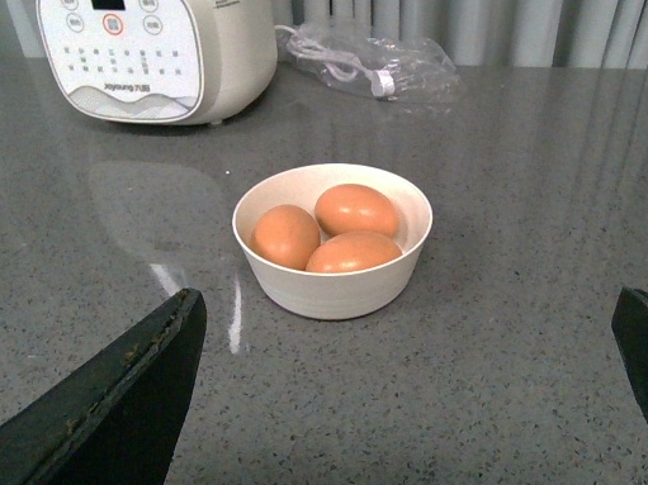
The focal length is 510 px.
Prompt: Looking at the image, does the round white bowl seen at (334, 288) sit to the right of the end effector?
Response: no

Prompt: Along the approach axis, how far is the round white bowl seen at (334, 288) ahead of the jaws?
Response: 126 mm

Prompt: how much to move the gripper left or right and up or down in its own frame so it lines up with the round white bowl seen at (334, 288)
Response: left 21 mm; down 106 mm

